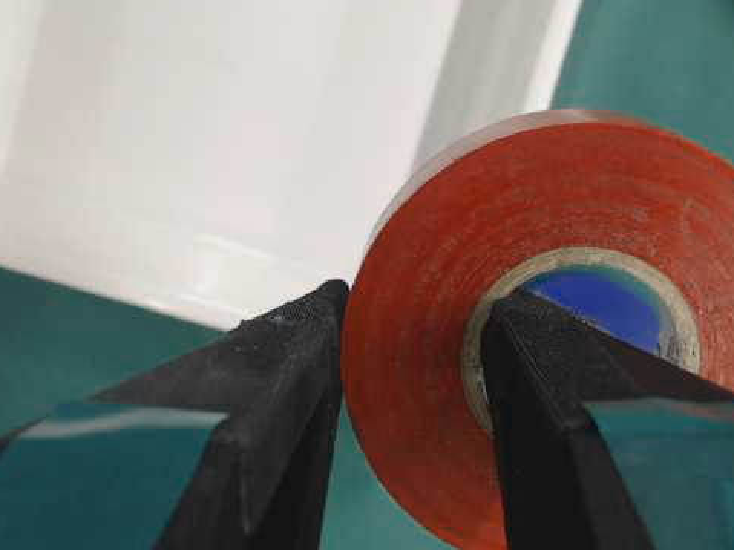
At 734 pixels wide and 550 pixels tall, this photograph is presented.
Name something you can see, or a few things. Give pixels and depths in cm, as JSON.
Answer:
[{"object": "red tape", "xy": [625, 190], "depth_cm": 13.9}]

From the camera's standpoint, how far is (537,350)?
12.3 cm

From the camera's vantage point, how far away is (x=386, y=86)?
384 millimetres

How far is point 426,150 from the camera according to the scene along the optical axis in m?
0.387

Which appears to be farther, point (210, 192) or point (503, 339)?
point (210, 192)

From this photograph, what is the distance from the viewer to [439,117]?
15.15 inches

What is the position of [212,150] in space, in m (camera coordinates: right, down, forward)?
(-0.061, -0.049, 0.389)

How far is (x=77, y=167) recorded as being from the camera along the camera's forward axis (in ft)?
1.281

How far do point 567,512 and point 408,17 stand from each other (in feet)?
1.021

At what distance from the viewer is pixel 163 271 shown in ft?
1.222

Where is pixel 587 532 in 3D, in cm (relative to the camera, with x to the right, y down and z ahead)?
(1.9, 2.3, 8.5)

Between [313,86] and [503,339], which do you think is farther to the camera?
[313,86]

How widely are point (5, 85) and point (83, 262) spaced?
0.082m

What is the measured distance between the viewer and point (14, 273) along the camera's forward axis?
15.67 inches

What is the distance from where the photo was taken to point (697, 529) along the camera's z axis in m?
0.082

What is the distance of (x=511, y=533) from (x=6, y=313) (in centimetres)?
31.3

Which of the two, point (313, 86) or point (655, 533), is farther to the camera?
point (313, 86)

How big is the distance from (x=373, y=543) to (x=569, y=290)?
28.8 centimetres
